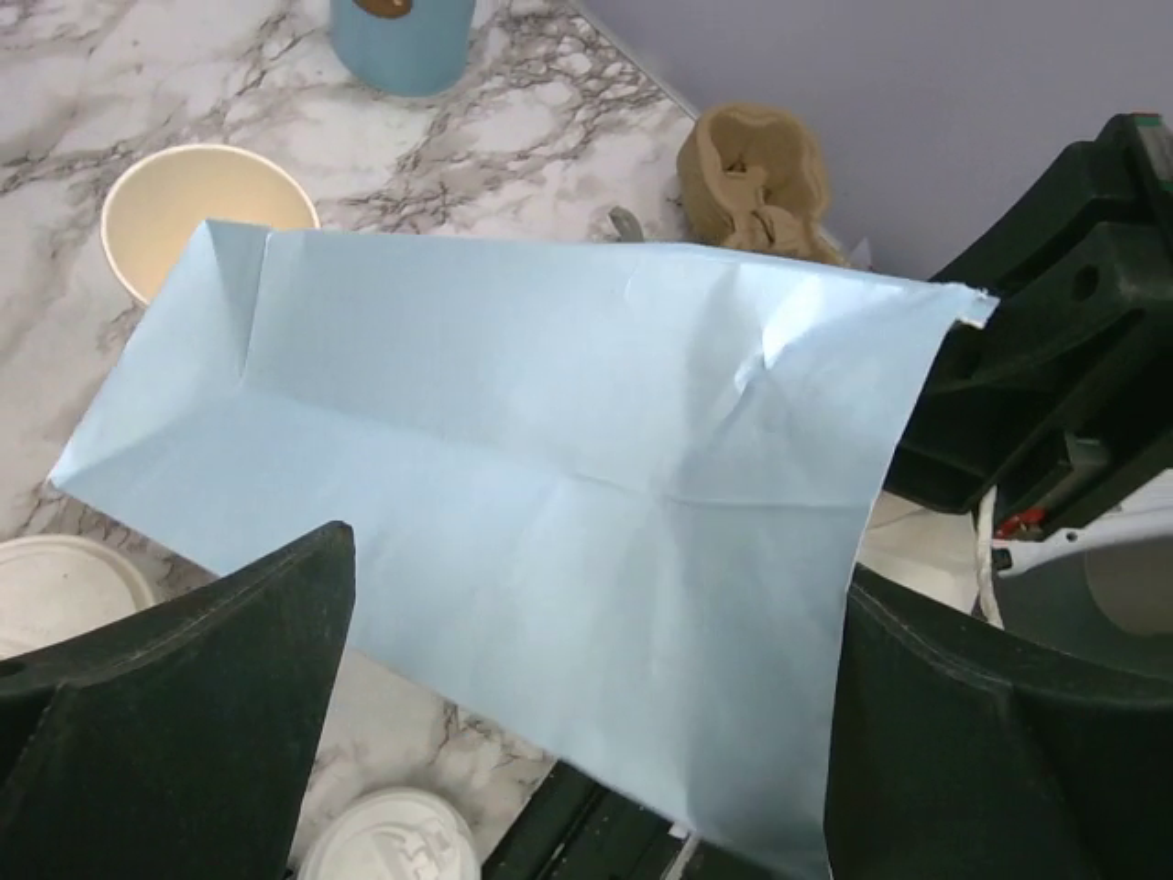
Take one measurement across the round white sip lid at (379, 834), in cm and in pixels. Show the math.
Physical span: about 8.2 cm
Endpoints: (321, 834), (471, 834)
Span in the image = 471 - 321 = 150 px
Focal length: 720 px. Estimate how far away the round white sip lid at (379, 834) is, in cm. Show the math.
Depth = focal length * physical span / span in the image = 720 * 8.2 / 150 = 39.4 cm
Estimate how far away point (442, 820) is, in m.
0.406
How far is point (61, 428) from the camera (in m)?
0.413
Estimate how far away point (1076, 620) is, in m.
0.597
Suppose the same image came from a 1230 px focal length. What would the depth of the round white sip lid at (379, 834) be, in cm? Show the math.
Depth = focal length * physical span / span in the image = 1230 * 8.2 / 150 = 67.2 cm
